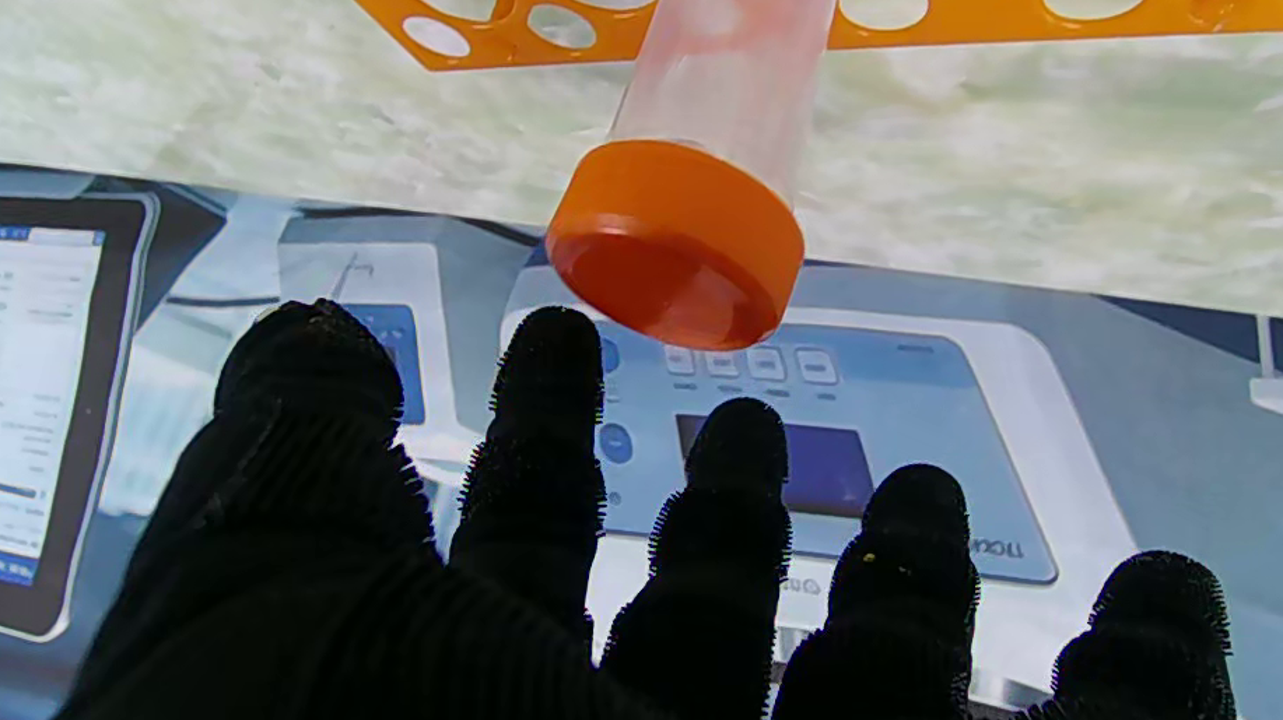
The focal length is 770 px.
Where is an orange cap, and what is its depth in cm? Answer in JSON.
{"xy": [676, 239], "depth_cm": 9.3}
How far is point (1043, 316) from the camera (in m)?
0.59
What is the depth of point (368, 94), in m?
0.34
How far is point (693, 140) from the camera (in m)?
0.10
